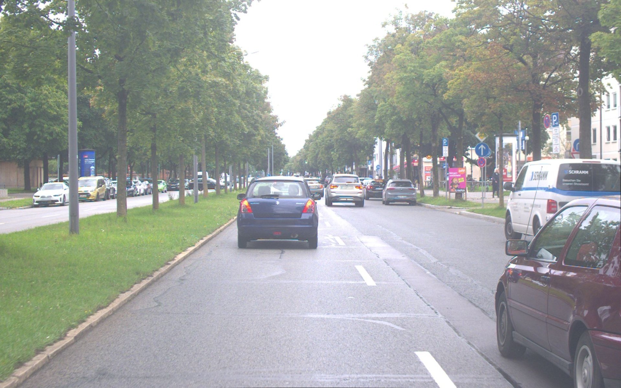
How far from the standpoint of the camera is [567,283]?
737 cm

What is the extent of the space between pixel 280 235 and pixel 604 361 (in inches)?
610

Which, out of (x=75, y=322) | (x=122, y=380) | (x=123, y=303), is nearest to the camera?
(x=122, y=380)

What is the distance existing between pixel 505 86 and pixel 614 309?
101 ft

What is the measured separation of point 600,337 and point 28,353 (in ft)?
14.1

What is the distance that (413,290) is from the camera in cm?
1491

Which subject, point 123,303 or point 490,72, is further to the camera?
point 490,72

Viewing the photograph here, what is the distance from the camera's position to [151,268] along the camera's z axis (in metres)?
15.7

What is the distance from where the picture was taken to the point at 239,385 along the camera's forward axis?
810 cm

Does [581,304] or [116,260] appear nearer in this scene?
[581,304]

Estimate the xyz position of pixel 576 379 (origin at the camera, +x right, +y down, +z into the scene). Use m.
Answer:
(1.68, 1.18, 6.95)

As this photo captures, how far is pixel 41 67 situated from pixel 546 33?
533 inches

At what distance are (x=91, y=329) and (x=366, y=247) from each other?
14155 millimetres

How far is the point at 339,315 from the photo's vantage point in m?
12.2

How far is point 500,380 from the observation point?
8372 mm

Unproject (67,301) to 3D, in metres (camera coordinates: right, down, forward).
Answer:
(-2.49, 1.15, 11.44)

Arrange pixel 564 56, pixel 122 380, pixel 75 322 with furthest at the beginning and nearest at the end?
pixel 564 56 > pixel 75 322 > pixel 122 380

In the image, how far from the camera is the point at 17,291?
40.1 ft

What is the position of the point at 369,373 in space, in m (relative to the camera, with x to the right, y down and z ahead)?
(0.47, 1.41, 8.54)

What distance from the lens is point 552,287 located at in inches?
315

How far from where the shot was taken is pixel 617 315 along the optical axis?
6.17 m

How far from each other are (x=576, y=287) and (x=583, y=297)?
0.18m

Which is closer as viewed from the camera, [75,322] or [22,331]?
[22,331]
